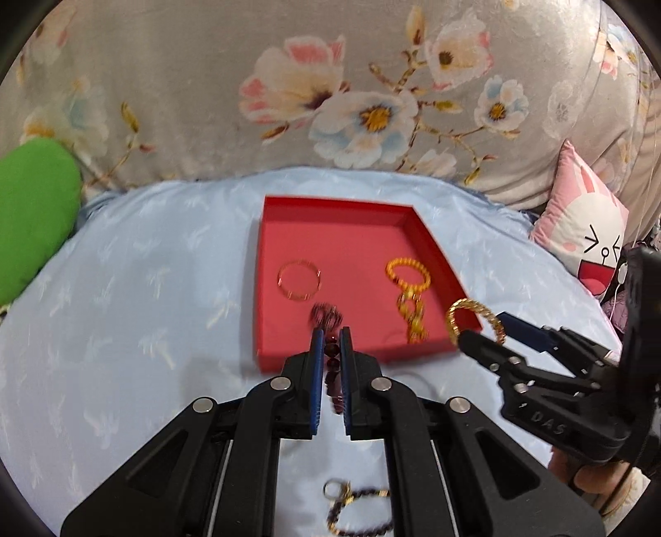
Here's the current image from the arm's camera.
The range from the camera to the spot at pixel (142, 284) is 0.256 meters.
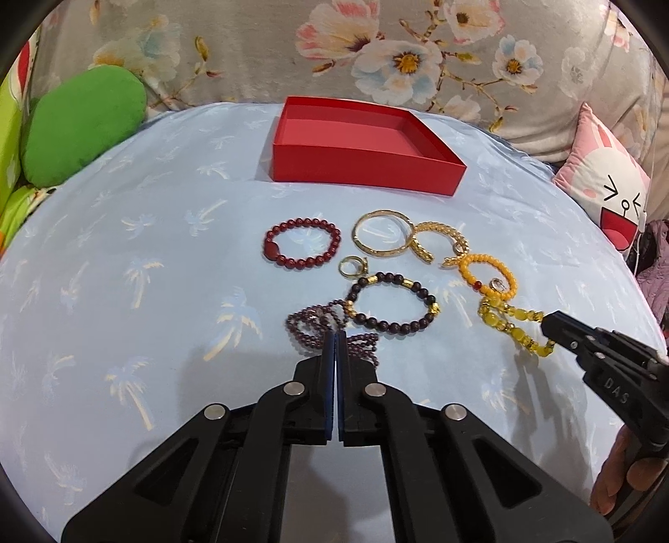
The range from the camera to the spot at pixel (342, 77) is 0.482 meters.
